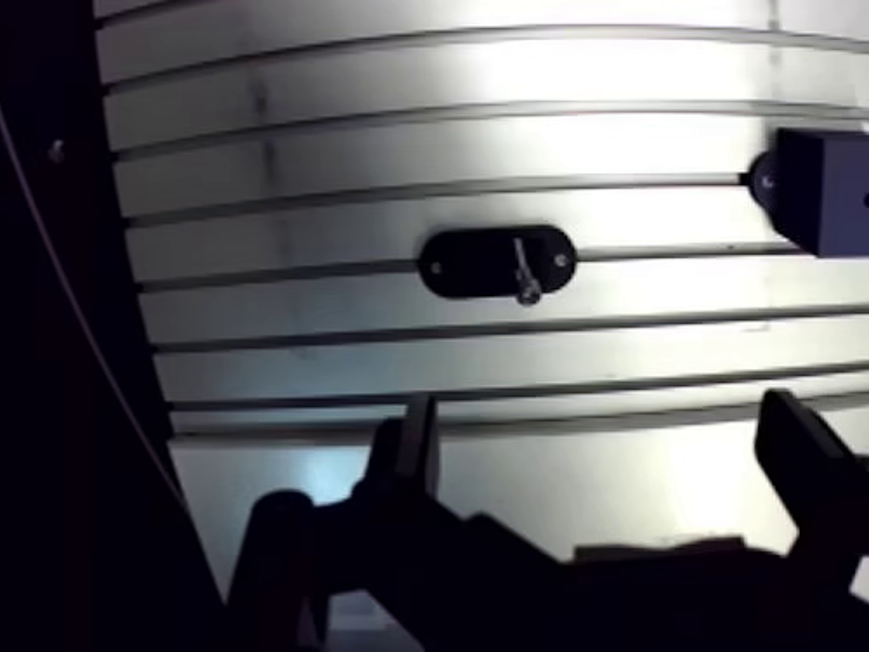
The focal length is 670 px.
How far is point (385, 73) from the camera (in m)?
0.399
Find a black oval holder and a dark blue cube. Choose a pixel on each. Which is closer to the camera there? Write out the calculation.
Black oval holder: pixel (498, 262), depth: about 43.0 cm
Dark blue cube: pixel (845, 189), depth: about 35.6 cm
Depths: 35.6 < 43.0
Closer to the camera: dark blue cube
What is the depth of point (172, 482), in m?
0.512
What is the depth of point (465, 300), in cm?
45.7
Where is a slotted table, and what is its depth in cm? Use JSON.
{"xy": [361, 365], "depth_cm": 47.5}
